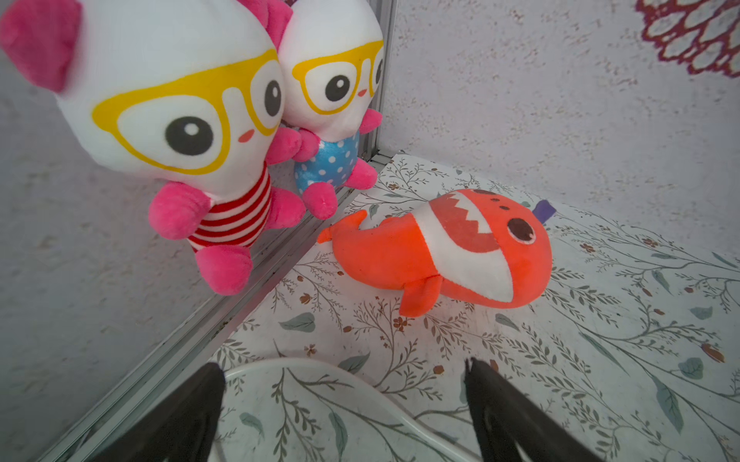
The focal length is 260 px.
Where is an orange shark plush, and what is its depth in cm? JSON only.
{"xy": [468, 249], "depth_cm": 19.9}
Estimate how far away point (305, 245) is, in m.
0.308
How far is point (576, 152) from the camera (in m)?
0.356
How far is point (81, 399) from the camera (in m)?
0.216
